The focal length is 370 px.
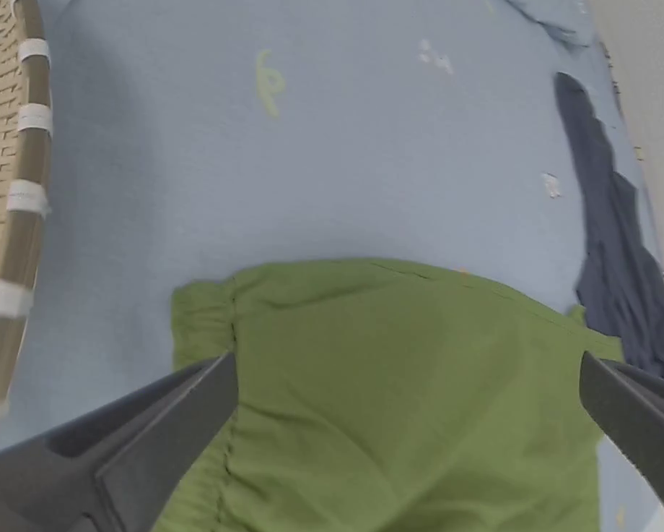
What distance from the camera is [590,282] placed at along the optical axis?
43.0 cm

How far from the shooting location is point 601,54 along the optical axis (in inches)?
28.31

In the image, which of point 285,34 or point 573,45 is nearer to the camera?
point 285,34

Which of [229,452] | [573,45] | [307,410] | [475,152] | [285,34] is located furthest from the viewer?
[573,45]

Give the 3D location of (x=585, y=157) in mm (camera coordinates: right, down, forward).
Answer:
(391, -155, 477)

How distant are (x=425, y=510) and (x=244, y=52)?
1.052 feet

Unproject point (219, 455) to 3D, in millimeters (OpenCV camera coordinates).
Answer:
(-49, 82, 158)

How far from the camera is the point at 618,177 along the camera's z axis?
0.512 meters

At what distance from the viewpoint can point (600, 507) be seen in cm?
35.7

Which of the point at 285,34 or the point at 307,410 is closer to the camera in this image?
the point at 307,410

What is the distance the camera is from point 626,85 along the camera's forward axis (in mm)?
736

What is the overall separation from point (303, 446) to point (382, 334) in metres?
0.078

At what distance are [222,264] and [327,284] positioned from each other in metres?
0.058

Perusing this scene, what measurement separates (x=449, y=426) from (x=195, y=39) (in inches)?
11.26

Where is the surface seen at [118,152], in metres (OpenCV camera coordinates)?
(-0.117, -0.055, 0.187)

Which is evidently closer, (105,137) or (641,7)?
(105,137)

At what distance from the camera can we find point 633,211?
1.614 ft

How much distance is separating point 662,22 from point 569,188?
778 mm

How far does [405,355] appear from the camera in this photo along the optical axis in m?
0.218

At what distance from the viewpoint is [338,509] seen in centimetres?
15.9

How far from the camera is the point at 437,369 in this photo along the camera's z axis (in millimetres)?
221

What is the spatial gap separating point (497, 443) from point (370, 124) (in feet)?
0.849

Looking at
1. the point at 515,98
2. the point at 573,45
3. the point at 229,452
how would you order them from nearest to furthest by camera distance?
the point at 229,452 → the point at 515,98 → the point at 573,45
